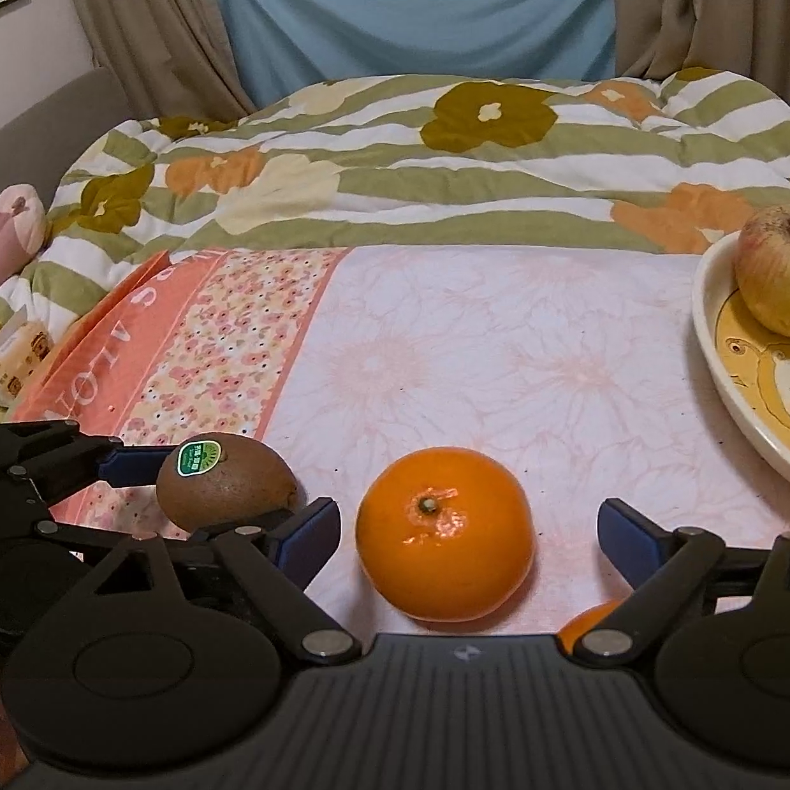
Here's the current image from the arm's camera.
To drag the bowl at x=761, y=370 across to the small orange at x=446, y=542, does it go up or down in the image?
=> down
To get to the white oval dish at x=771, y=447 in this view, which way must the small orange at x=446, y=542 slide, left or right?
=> right
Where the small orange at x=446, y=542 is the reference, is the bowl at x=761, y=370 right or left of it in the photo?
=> right
